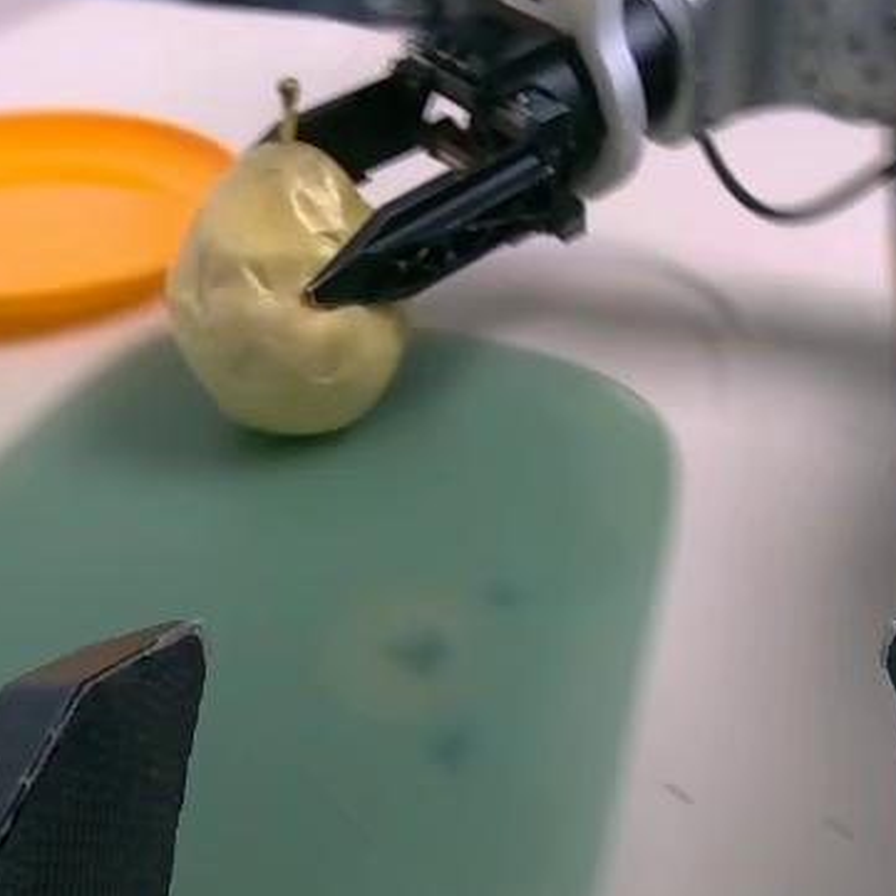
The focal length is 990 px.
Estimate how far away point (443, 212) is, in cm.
28.1
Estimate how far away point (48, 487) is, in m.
0.301
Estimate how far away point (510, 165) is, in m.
0.288
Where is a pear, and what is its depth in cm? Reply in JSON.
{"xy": [289, 366], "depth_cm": 28.5}
